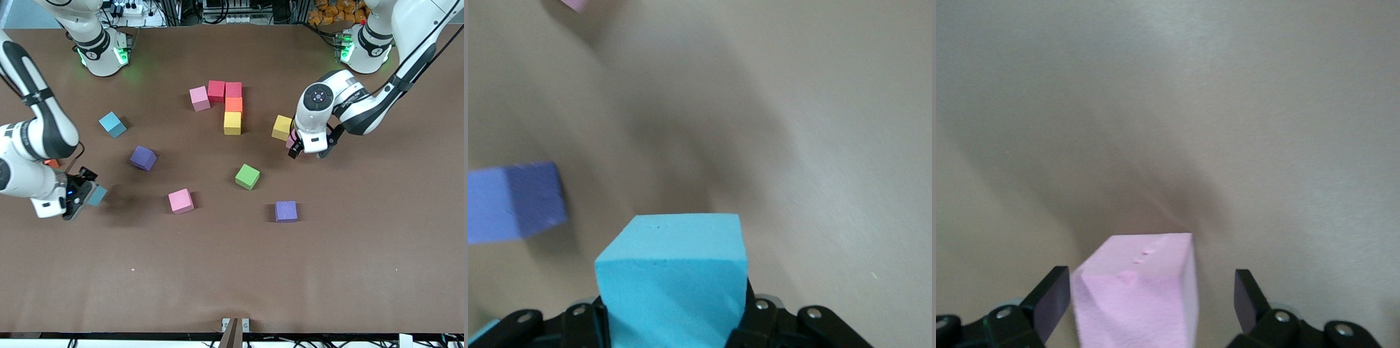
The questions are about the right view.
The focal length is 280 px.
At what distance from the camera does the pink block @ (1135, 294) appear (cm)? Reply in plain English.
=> The pink block @ (1135, 294) is at a depth of 14.3 cm.
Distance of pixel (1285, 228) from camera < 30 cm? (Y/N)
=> Y.
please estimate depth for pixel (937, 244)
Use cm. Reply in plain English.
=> Pixel (937, 244) has a depth from the camera of 23.6 cm.
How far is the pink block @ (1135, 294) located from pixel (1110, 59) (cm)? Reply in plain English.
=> The 3D distance between the pink block @ (1135, 294) and pixel (1110, 59) comes to 15.0 cm.
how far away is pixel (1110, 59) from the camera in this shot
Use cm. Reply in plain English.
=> The range from the camera to pixel (1110, 59) is 19.1 cm.
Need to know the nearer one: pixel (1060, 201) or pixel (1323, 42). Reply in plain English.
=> Weighing pixel (1060, 201) against pixel (1323, 42) for camera distance, the nearer is pixel (1323, 42).
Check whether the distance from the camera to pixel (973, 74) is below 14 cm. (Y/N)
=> N.
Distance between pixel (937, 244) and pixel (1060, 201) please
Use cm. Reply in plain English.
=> As the crow flies, pixel (937, 244) to pixel (1060, 201) is 12.3 cm.
